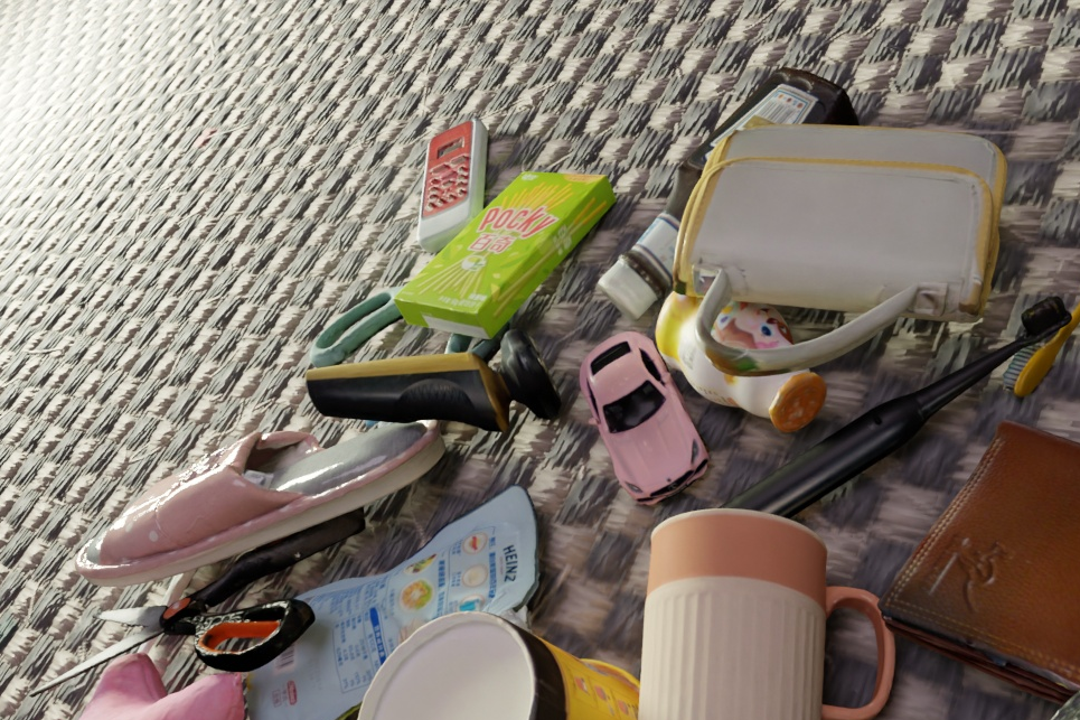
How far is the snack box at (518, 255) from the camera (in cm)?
72.6
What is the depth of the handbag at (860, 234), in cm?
53.5
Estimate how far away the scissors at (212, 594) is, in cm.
63.3
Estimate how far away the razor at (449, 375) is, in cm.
65.2
